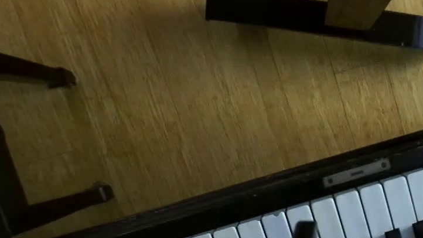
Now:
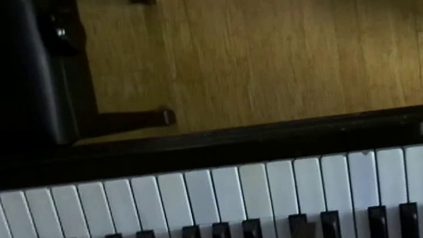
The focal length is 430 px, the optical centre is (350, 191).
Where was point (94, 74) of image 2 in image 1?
[22, 162]
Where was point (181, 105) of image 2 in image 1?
[116, 178]
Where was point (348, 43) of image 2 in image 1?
[271, 94]
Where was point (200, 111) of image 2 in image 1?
[137, 180]
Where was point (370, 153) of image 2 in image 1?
[281, 213]
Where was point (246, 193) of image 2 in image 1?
out of view
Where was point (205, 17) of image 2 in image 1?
[128, 90]
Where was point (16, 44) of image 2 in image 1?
out of view
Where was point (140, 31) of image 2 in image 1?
[63, 113]
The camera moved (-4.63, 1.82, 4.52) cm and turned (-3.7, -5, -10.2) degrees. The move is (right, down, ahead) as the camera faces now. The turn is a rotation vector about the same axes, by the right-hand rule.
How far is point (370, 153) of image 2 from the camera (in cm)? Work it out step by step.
Match in image 1: (281, 213)
Lens distortion: small
With the camera's turn undone = (281, 213) rotated by (3.7, 5, 10.2) degrees = (319, 176)
Shift in x = 319 - 370 = -51 px
Pixels from centre = 319 - 350 = -31 px
Depth = (focal length · move right - pixels from centre · move ahead) / shift = (430 · (-4.63) - (-31) · 4.52) / (-51) = (-1990.9 - (-140.12)) / (-51) = -1850.78 / (-51) = 36.3 cm
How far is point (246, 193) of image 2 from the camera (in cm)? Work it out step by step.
Match in image 1: out of view, so can't triangulate
Estimated depth ≈ 36.9 cm
